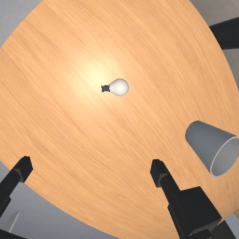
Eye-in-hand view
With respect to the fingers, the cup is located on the right.
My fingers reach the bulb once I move 30 mm to the right, 50 mm up and 107 mm forward.
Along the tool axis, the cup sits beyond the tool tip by 52 mm.
